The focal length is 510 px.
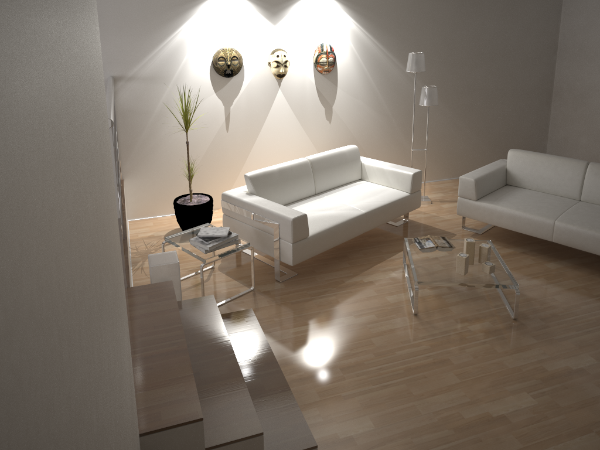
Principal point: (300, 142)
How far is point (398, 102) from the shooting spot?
240 inches

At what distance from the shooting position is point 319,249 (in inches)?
161

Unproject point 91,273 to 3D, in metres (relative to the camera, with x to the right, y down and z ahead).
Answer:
(-0.23, 0.14, 0.57)

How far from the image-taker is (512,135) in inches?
267

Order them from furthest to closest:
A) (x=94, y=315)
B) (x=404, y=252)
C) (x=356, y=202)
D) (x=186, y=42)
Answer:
1. (x=186, y=42)
2. (x=356, y=202)
3. (x=404, y=252)
4. (x=94, y=315)

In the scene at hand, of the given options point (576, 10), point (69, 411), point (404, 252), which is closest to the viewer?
point (69, 411)

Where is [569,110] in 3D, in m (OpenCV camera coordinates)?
(3.47, -0.42, 6.62)

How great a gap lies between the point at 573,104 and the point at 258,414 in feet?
18.9

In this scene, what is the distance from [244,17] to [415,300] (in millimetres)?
3236

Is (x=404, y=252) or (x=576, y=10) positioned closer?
(x=404, y=252)

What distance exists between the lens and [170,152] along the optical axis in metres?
5.32

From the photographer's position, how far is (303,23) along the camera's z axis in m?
5.49

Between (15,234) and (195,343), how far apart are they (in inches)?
112

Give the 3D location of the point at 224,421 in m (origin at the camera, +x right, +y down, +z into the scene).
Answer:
(-0.33, 1.23, 2.27)

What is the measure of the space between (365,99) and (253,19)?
160 cm

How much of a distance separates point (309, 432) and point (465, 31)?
198 inches

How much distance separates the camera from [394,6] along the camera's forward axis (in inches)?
228

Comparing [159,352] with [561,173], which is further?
[561,173]

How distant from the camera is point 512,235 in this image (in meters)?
4.89

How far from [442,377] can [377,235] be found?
1.99 metres

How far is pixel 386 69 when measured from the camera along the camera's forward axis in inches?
234

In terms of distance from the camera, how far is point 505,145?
6.77 metres

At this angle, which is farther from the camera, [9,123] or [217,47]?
[217,47]
